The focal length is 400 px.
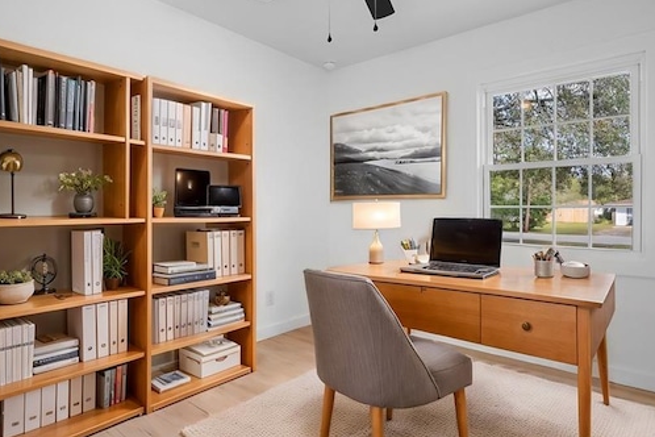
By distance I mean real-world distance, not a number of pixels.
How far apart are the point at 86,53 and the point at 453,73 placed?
268 cm

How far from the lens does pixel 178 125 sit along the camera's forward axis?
2656mm

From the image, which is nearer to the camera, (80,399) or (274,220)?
(80,399)

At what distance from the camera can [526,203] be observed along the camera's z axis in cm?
302

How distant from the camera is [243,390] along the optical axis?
8.65 feet

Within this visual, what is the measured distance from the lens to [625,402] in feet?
7.46

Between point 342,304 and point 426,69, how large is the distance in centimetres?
268

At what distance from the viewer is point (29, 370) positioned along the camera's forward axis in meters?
2.05

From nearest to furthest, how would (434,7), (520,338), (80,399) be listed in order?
(520,338) < (80,399) < (434,7)

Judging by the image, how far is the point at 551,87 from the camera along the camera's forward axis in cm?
289

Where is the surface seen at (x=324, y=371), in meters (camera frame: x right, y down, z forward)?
(-0.01, 0.66, 1.73)

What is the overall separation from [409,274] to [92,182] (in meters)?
1.84

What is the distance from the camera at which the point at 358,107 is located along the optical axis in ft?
13.1

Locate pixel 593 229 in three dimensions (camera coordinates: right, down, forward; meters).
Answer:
(1.88, 0.08, 2.71)

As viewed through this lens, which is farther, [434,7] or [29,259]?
[434,7]

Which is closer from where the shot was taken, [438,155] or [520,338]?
[520,338]

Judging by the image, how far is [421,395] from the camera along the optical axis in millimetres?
1540

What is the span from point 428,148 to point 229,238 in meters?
1.85

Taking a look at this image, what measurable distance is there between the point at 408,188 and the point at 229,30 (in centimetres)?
203

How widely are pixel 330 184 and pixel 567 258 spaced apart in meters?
2.32

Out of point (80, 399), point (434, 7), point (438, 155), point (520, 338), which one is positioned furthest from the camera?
point (438, 155)

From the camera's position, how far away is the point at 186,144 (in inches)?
107

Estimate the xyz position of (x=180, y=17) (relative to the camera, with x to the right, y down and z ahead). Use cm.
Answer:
(-108, -149, 301)
